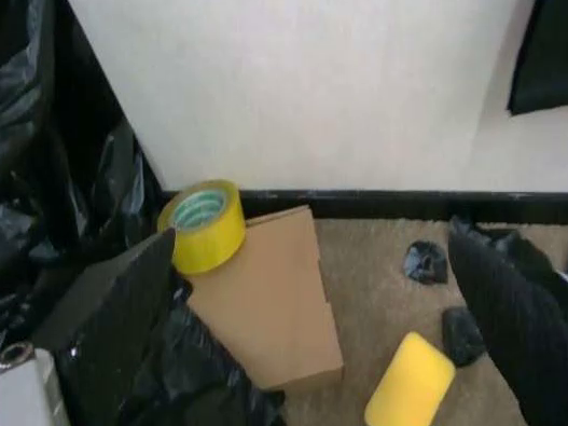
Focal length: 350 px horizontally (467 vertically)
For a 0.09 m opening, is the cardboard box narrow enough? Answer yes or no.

no

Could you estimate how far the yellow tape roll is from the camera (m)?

0.462 m

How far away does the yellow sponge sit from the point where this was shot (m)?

0.427 m

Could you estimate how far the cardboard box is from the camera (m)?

0.470 m

